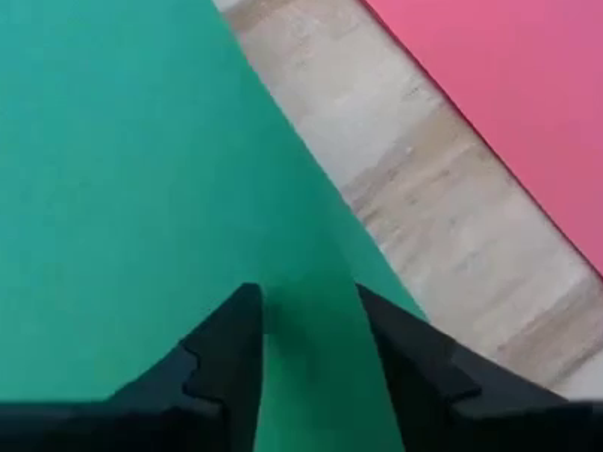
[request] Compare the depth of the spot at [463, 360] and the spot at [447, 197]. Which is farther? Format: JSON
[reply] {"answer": "spot at [447, 197]"}
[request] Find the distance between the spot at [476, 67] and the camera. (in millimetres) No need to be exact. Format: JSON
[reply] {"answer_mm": 154}
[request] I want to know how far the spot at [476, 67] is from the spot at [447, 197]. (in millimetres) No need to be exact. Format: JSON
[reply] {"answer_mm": 43}
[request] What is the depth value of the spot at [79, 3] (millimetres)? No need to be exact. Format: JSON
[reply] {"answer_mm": 146}
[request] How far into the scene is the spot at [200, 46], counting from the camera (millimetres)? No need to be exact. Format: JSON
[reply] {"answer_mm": 147}
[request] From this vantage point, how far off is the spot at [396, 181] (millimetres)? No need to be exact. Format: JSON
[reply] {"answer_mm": 147}
